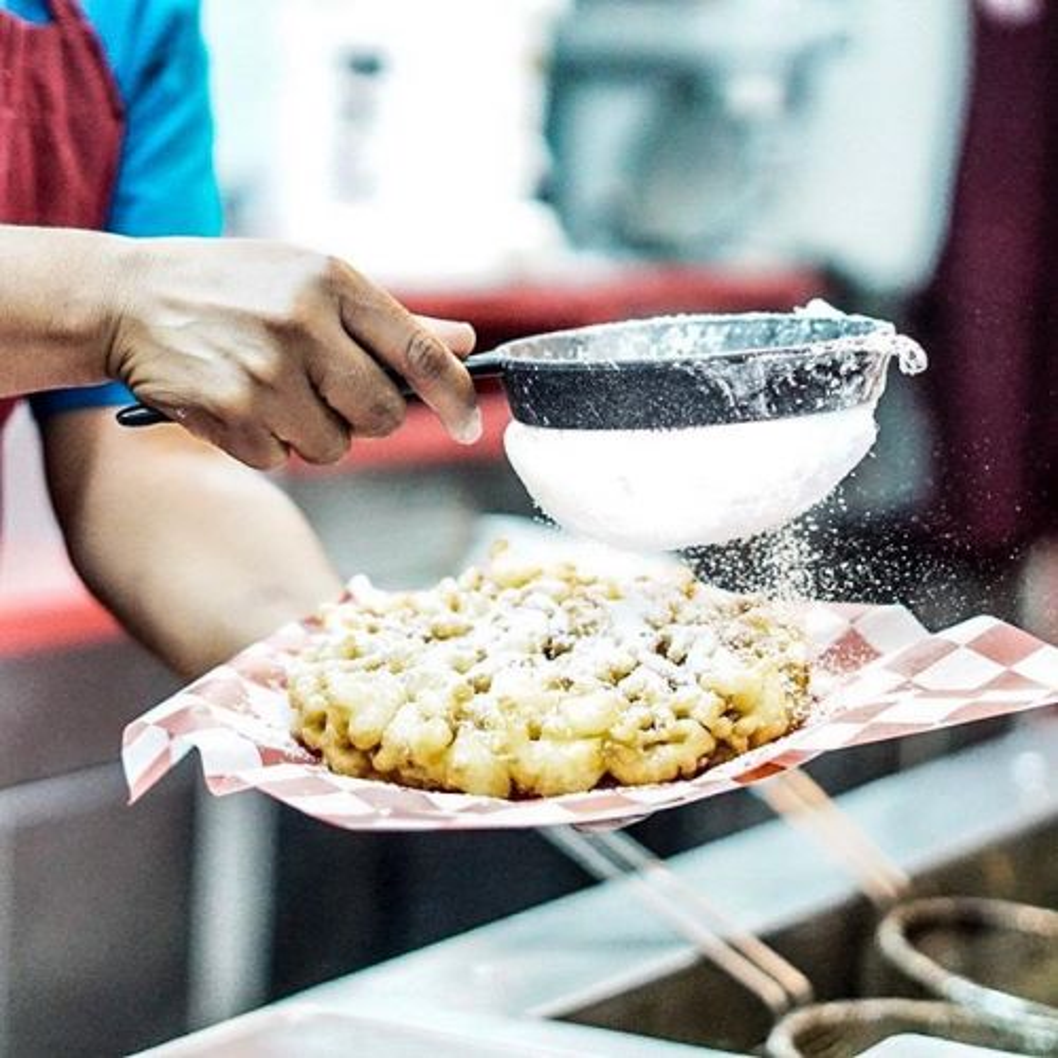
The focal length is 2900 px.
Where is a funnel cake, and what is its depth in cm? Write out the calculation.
Pixel: (546, 678)
Opposite edges: (288, 690), (805, 669)
Apparent span = sqrt((805 - 288)^2 + (690 - 669)^2) = 517 px
Actual span ≈ 17.0 cm
Depth = focal length * actual span / apparent span = 2900 * 17.0 / 517 = 95.4 cm
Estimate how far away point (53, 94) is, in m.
1.16
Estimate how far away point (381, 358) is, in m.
0.94
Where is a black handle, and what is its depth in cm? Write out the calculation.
Pixel: (405, 390)
Opposite edges: (117, 420), (502, 365)
Apparent span = sqrt((502 - 117)^2 + (420 - 365)^2) = 389 px
Actual span ≈ 12.9 cm
Depth = focal length * actual span / apparent span = 2900 * 12.9 / 389 = 96.2 cm
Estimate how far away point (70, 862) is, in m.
1.38
